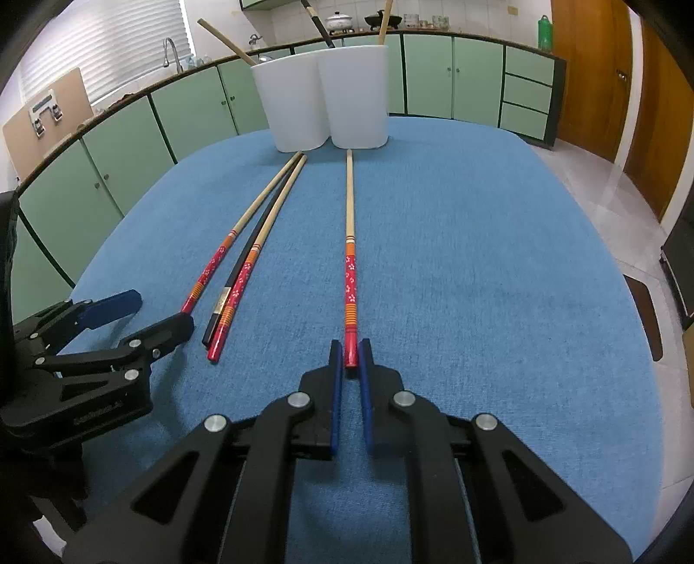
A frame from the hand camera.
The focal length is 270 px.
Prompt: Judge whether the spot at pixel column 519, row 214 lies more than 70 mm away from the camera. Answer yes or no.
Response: yes

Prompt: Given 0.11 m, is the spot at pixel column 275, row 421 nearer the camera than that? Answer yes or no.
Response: yes

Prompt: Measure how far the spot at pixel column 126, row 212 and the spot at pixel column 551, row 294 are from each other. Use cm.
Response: The distance is about 153.5 cm.

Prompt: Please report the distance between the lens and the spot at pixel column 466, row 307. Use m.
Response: Roughly 0.136 m from the viewpoint.

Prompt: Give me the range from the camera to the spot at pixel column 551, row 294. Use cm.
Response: 13.2 cm, roughly.

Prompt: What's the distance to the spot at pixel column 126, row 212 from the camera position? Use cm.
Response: 95.4 cm.

